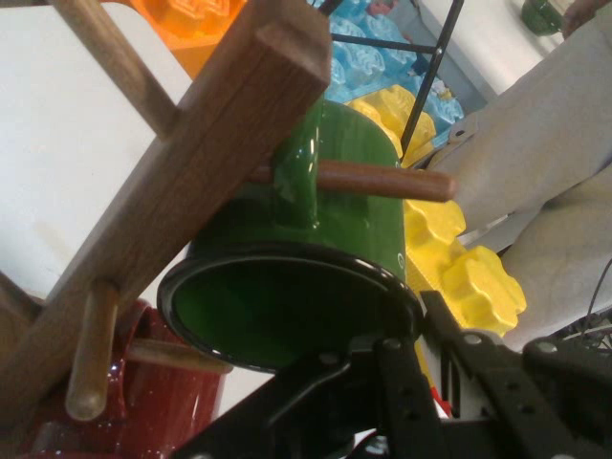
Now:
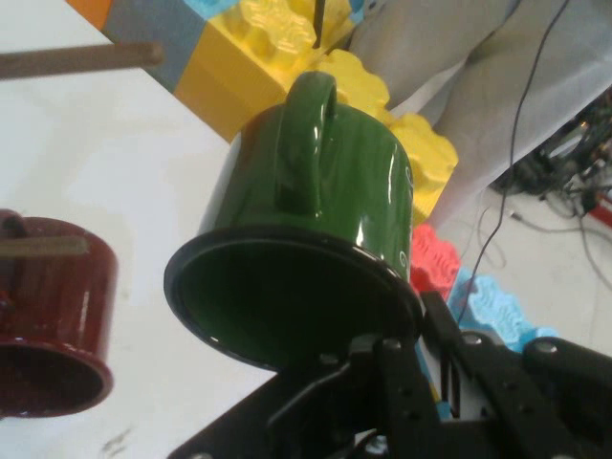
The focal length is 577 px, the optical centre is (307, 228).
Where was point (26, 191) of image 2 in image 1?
hidden
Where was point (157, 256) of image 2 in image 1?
hidden
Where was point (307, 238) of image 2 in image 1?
moved
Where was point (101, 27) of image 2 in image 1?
hidden
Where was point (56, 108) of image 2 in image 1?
hidden
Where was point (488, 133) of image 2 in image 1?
[558, 282]
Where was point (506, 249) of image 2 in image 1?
hidden
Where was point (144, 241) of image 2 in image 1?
hidden
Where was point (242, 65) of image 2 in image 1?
hidden
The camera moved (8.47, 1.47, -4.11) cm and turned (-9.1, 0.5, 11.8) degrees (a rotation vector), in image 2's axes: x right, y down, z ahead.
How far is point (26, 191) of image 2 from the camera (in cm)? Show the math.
Same point in image 1: hidden, so can't triangulate
Depth by eye ≈ 46.7 cm
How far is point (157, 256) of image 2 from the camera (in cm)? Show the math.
Same point in image 1: hidden, so can't triangulate
Depth by eye ≈ 49.7 cm
